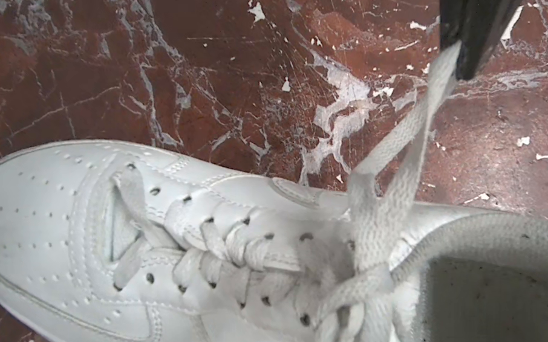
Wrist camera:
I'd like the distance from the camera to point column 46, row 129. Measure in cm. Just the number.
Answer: 24.6
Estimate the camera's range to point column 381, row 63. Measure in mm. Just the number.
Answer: 245
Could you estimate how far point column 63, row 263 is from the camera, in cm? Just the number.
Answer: 17.2
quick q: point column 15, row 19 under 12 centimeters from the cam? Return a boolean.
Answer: False
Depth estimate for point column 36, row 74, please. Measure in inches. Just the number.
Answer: 10.0
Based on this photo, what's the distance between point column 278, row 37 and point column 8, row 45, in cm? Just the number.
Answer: 16.1
